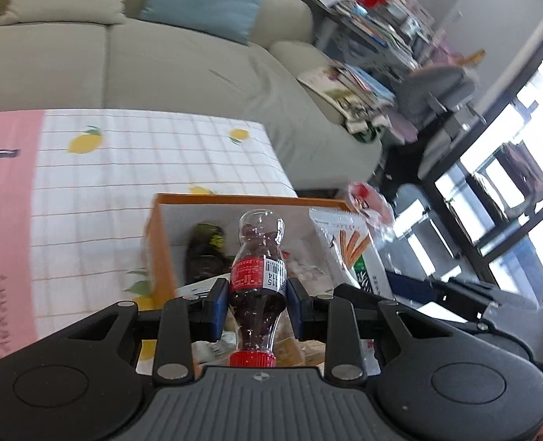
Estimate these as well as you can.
### Is the spot at (42, 68) less than 30 centimetres out from the lens?
Options: Yes | No
No

### From this vantage point, how far off is the spot at (85, 347)?
Options: 3.4 centimetres | 10.7 centimetres | 6.1 centimetres | 18.8 centimetres
6.1 centimetres

### Does the camera see the spot at (384, 142) at a greater distance than the spot at (218, 240)?
Options: No | Yes
Yes

